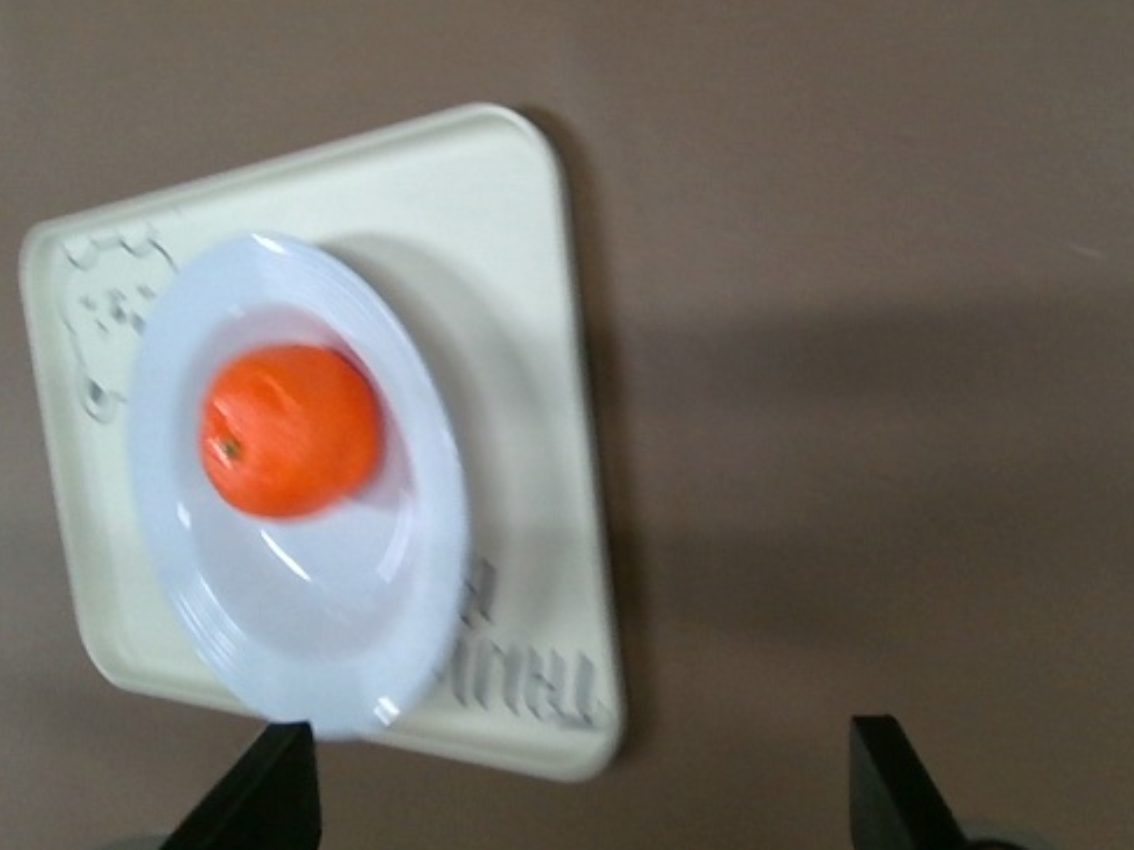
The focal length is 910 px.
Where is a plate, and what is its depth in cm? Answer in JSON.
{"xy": [320, 617], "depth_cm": 44.5}
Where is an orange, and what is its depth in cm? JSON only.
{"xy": [290, 419], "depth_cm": 36.1}
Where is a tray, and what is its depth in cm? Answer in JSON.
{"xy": [444, 208], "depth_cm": 37.4}
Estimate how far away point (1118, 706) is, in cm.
26.8
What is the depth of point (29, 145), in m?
0.531
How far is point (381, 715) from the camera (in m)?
0.396
